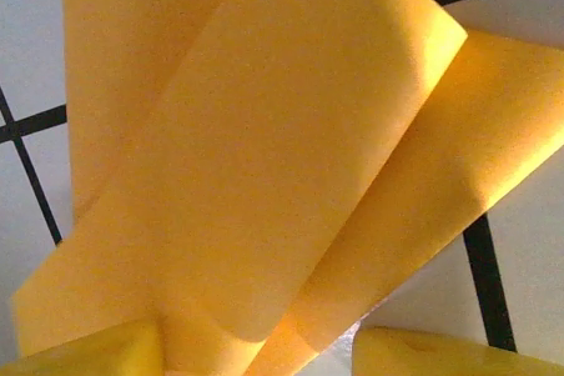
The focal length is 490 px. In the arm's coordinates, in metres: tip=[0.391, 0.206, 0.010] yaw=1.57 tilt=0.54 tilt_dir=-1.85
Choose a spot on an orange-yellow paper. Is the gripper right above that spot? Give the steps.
Orange-yellow paper: pixel (308, 74)
Where the gripper would land: (265, 343)
Offset right in the image ≈ 0.010 m
Offset up in the image ≈ 0.052 m
Image right, in the arm's axes = (cos(yaw), sin(yaw)) = (cos(1.57), sin(1.57)) = (0.001, 1.000)
Image up, in the arm's axes = (-sin(yaw), cos(yaw)) = (-1.000, 0.001)
Move = offset right * image right + offset up * image up = 0.010 * (0.001, 1.000) + 0.052 * (-1.000, 0.001) = (-0.052, 0.010) m
New position = tip + move = (0.391, 0.206) + (-0.052, 0.010) = (0.339, 0.216) m
Length of the move = sqrt((-0.052)^2 + 0.010^2) = 0.053 m
Lined up (within 0.02 m)? 0.053 >= 0.02, so no
